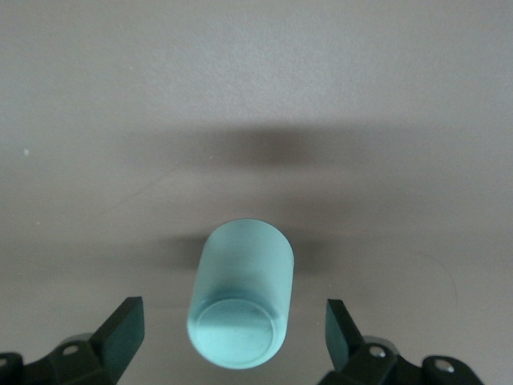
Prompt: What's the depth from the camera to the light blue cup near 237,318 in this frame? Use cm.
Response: 16.1cm.

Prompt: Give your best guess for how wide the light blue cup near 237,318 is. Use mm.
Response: 56mm.

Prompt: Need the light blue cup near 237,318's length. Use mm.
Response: 99mm.

